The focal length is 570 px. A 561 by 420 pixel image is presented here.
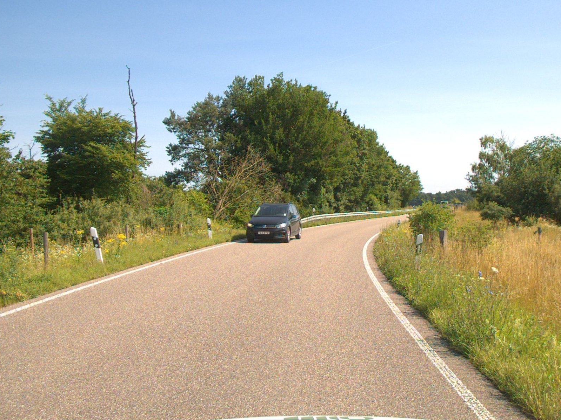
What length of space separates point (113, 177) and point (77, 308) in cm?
2032

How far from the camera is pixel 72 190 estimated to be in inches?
1209

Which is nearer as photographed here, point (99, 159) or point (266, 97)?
point (99, 159)

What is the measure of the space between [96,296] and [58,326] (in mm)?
2463

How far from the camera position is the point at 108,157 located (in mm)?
28061

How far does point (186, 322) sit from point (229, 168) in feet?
139

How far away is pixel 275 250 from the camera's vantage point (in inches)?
763

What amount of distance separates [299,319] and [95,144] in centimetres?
2309

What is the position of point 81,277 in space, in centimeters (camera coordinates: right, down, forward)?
(-390, 127, 1126)

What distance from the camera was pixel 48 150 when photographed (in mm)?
31419

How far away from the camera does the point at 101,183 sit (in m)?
28.9

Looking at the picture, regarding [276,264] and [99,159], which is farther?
[99,159]

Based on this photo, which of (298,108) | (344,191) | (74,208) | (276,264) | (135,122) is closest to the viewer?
(276,264)

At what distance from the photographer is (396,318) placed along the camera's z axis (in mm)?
7732

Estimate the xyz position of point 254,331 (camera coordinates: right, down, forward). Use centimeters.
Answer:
(-31, 139, 682)

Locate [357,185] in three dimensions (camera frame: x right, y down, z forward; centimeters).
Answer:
(948, -295, 6969)

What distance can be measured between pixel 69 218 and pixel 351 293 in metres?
19.8

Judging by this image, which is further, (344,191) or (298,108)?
(344,191)

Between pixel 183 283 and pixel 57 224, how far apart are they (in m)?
17.0

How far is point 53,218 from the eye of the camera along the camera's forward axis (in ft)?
86.1

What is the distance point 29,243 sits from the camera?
24625mm

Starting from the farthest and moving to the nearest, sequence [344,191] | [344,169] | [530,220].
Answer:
[344,191] > [344,169] > [530,220]

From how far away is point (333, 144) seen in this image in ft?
162
